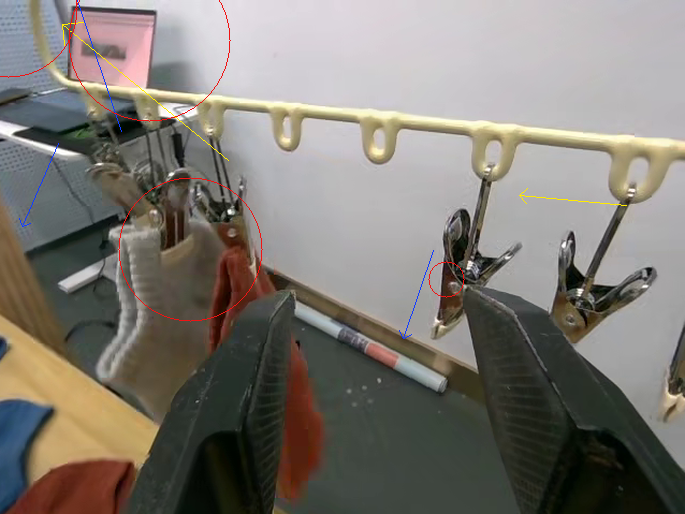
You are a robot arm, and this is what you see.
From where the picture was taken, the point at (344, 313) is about 53 inches away.
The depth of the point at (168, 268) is 8 inches.
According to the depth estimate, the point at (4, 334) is 15 inches from the camera.
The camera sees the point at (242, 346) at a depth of 3 inches.
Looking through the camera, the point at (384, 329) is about 50 inches away.
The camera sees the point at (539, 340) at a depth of 3 inches.
